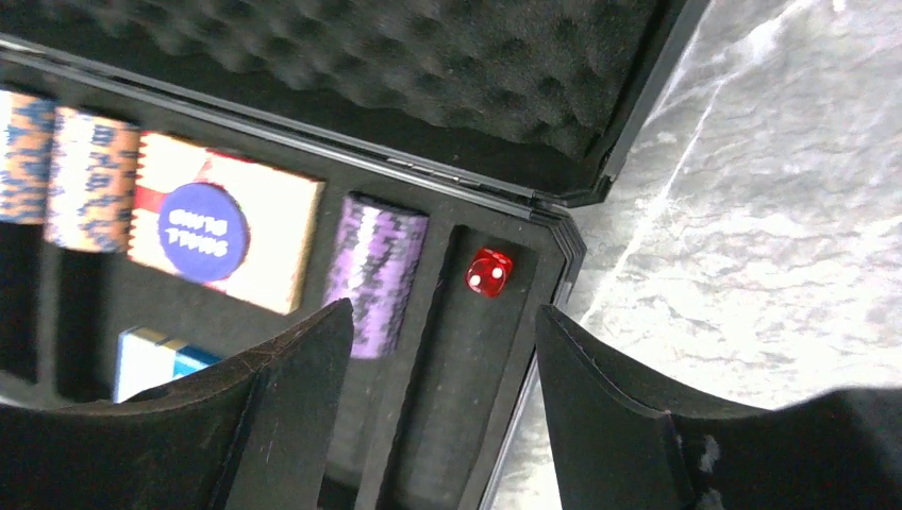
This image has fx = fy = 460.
The side-to-side move that centers the gripper on the red die at pixel 489,270 is 0.019 m right.
The side-to-side move that centers the gripper on the black case at pixel 430,401 is 0.010 m left.
The remaining forward travel before the fingers are even with the black case at pixel 430,401 is 0.017 m.
